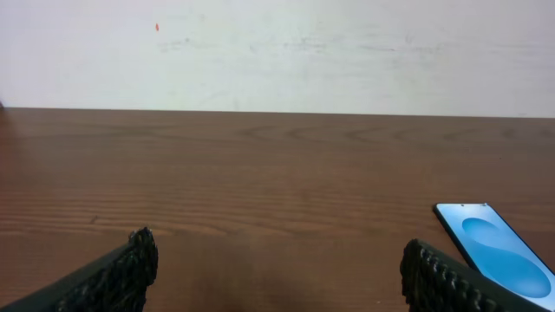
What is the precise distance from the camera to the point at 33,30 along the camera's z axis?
0.518m

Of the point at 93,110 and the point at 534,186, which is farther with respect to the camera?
the point at 93,110

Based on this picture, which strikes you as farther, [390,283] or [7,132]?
[7,132]

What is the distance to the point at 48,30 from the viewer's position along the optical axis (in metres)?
0.519

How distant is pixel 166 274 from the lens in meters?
0.271

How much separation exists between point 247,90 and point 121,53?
0.825 ft

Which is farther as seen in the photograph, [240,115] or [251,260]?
[240,115]

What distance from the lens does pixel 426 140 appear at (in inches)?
20.79

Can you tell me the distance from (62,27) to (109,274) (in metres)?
0.630

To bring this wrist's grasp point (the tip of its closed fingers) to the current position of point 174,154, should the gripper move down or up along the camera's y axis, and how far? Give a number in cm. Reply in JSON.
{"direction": "up", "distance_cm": 3.6}

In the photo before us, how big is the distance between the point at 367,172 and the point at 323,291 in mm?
217

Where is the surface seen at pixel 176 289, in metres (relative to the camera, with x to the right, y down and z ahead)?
(-0.096, 0.123, 0.259)

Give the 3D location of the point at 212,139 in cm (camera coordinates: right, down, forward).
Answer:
(-11.9, -2.9, 50.2)

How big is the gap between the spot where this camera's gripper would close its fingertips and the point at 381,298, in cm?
21.2

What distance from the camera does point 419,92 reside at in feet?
1.976

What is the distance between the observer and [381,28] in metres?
0.533

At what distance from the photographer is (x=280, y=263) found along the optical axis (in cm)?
28.7

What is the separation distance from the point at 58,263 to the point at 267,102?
1.436 ft

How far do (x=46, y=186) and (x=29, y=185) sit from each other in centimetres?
2.4

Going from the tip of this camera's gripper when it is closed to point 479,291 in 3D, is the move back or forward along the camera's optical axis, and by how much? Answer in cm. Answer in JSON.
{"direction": "back", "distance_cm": 3.3}

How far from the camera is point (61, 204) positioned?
0.347 metres

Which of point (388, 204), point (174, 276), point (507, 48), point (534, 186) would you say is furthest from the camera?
point (507, 48)

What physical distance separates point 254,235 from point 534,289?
0.905 feet

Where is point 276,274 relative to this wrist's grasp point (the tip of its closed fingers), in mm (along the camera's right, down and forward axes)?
(-3, 82, 181)

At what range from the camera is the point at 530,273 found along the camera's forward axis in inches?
10.90

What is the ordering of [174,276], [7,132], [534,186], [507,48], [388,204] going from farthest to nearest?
1. [507,48]
2. [7,132]
3. [534,186]
4. [388,204]
5. [174,276]

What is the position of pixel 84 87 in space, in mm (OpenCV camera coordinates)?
(-401, -142, 572)
